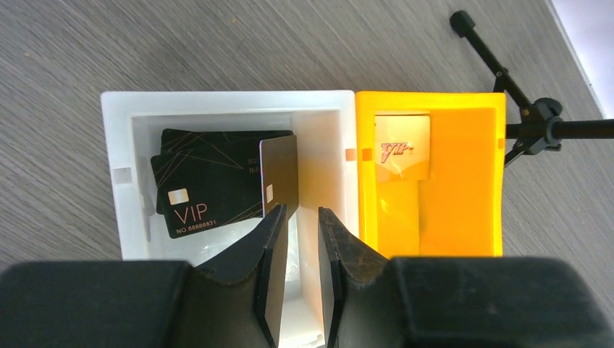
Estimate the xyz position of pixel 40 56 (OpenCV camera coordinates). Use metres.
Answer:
(-0.155, -0.069, 0.180)

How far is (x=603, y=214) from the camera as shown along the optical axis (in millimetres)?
415

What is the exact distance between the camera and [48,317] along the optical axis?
1.20 inches

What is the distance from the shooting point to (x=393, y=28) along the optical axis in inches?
10.48

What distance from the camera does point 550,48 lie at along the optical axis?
1.123 feet

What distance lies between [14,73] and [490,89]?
14.99 inches

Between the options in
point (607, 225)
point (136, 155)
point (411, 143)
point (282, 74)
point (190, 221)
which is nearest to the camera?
point (136, 155)

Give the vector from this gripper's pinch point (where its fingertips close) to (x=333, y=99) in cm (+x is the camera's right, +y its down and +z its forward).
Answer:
(1.7, -5.9, 1.8)

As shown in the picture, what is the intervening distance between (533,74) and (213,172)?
0.352 metres

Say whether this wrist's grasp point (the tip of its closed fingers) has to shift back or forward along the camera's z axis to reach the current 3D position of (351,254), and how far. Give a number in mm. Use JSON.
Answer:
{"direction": "back", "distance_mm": 61}

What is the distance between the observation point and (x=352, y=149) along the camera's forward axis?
0.572 ft

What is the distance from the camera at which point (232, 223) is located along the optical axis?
21.2 centimetres

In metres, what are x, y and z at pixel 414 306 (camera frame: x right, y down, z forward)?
(0.011, 0.013, 0.031)

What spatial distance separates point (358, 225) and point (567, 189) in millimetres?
352

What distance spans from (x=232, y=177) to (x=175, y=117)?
2.72 inches

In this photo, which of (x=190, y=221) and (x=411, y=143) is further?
(x=411, y=143)

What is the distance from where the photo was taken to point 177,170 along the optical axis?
194 mm

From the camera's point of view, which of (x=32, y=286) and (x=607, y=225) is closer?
(x=32, y=286)

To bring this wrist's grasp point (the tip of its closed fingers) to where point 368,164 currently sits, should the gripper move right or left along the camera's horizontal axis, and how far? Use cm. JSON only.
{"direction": "right", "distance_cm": 3.8}

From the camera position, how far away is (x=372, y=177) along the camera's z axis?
7.09 inches

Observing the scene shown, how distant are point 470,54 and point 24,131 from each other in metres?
0.357

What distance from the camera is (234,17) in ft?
0.715

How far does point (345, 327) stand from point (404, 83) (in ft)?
0.841

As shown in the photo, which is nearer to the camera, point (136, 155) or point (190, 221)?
point (136, 155)

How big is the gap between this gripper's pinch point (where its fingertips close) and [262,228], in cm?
3.8

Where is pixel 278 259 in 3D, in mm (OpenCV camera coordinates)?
(-10, 28, 105)

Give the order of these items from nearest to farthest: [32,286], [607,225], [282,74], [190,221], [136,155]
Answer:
[32,286], [136,155], [190,221], [282,74], [607,225]
